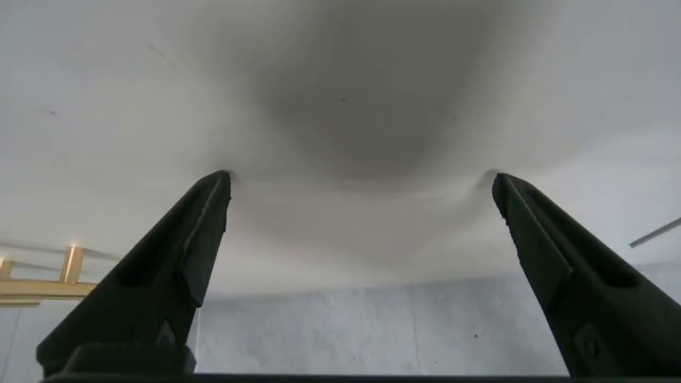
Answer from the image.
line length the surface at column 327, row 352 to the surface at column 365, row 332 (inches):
4
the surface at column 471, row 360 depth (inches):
25
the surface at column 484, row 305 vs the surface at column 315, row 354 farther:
surface at column 315, row 354
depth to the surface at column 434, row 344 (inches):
26
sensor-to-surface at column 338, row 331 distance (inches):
30
